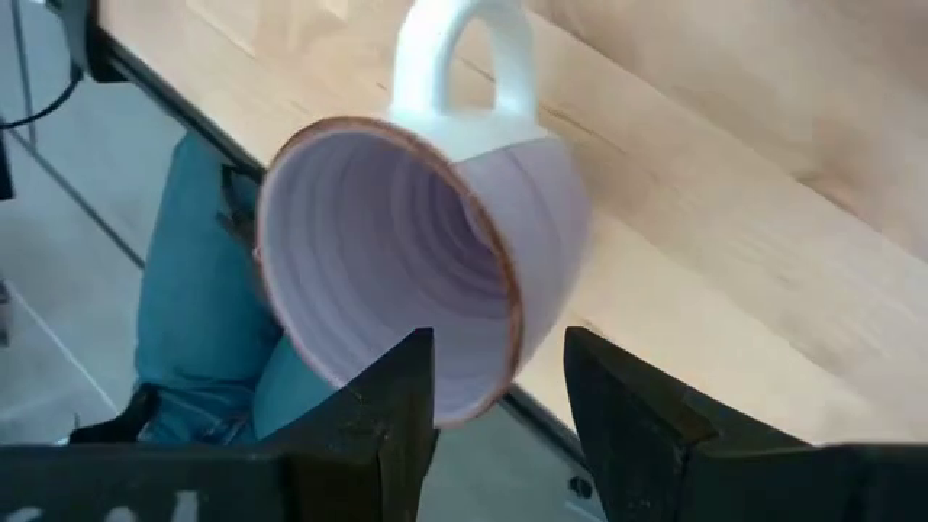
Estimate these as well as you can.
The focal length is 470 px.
The side-to-side move that centers the gripper on the white handle is 0.6 inches to the left.
The along-axis distance from the fingertips to the white handle works out to 1.0 inches.
